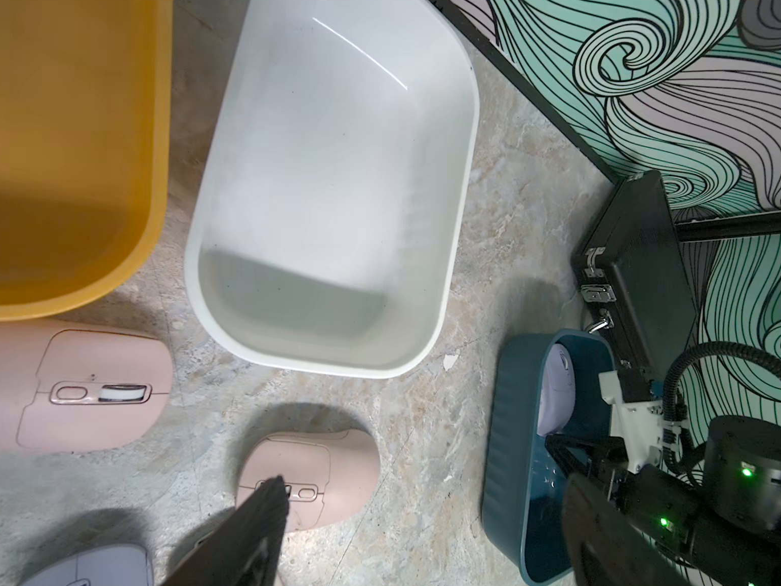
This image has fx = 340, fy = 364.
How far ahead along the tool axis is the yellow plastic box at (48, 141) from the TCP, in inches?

Close to 4.9 inches.

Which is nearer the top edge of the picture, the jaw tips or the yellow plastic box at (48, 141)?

The yellow plastic box at (48, 141) is nearer the top of the picture than the jaw tips.

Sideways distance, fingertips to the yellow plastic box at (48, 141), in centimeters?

From here, 19.0 centimeters to the left.

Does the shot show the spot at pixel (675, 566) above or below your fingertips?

The spot at pixel (675, 566) appears below the fingertips in the shot.

